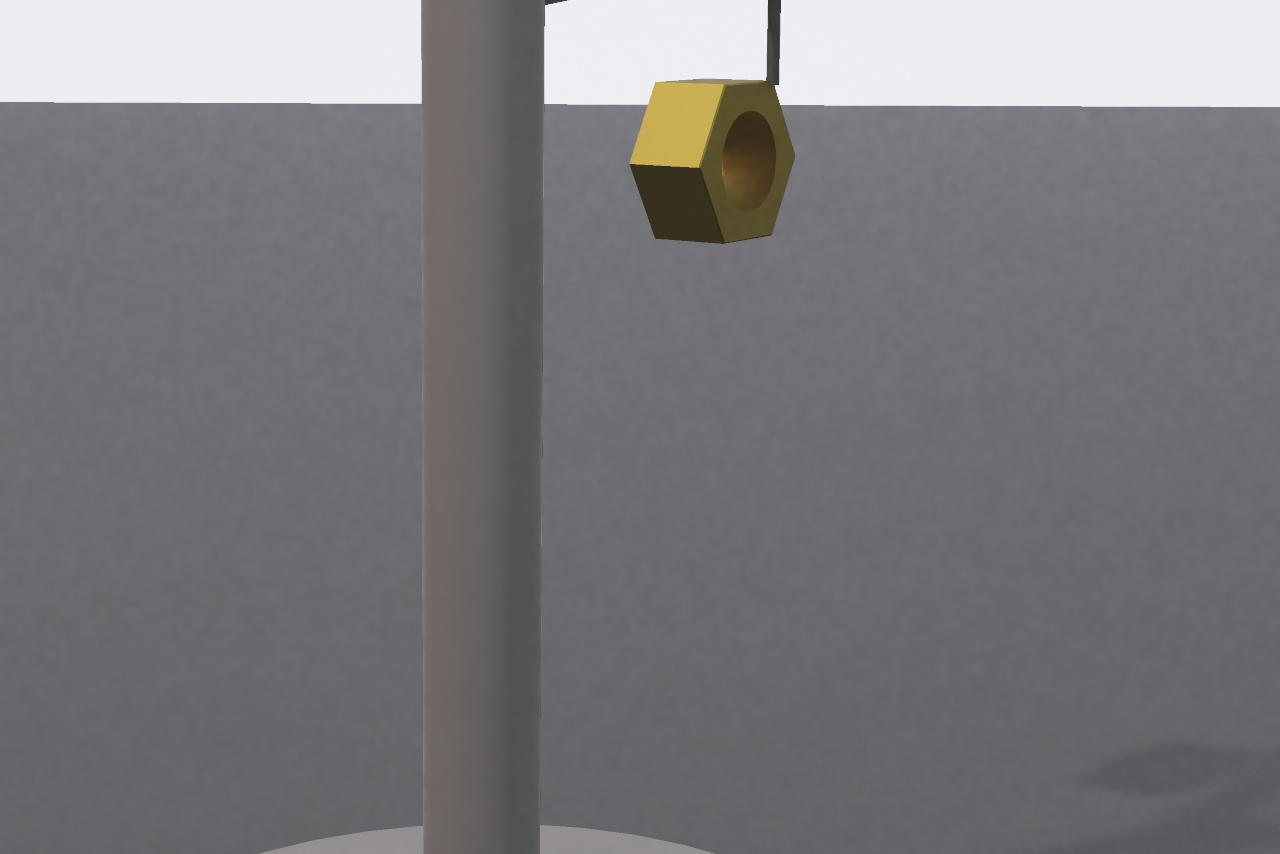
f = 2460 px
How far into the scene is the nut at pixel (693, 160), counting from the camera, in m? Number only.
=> 0.49
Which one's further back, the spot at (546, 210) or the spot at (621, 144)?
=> spot at (621, 144)
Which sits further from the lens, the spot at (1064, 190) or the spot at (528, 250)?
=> spot at (1064, 190)
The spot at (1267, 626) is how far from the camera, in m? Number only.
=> 0.76
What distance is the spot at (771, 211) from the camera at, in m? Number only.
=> 0.51
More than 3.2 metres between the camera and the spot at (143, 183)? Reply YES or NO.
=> NO
